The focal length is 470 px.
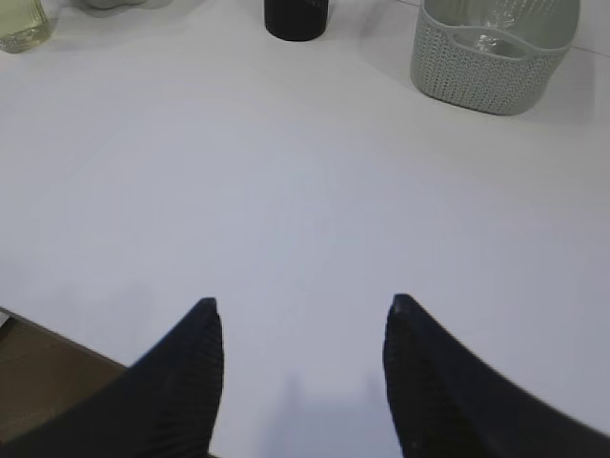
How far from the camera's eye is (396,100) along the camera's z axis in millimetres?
521

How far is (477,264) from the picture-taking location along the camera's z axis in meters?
0.399

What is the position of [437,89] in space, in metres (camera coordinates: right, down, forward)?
(0.143, -0.133, 0.512)

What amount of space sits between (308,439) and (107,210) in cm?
25.5

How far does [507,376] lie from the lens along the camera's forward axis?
34.2 cm

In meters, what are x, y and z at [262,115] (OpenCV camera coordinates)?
(-0.047, -0.102, 0.498)

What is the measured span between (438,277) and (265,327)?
0.149 meters

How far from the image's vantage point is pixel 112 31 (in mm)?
572

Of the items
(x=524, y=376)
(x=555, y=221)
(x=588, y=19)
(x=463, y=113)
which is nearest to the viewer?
(x=524, y=376)

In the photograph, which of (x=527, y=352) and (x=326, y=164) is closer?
(x=527, y=352)

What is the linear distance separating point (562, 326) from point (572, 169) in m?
0.179

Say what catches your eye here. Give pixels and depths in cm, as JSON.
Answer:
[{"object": "basket", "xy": [490, 58], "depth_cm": 45.4}]

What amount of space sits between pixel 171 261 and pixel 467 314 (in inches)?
9.53

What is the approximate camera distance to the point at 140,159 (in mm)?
451

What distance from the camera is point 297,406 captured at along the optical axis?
32.3cm

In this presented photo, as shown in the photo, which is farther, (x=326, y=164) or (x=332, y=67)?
(x=332, y=67)

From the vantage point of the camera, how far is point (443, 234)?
0.417 metres

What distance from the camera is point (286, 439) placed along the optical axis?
31.0 cm
